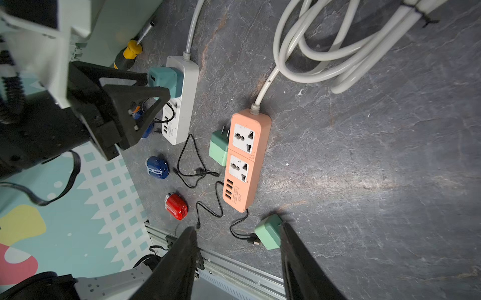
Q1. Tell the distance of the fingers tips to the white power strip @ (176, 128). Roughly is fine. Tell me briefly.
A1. It's 279 millimetres.

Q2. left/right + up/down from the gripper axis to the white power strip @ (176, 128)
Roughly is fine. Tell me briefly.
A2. Go 122 millimetres left and 33 millimetres down.

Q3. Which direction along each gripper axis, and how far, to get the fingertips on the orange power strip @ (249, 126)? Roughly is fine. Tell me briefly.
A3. I'd say 16 millimetres right, 8 millimetres up and 151 millimetres forward.

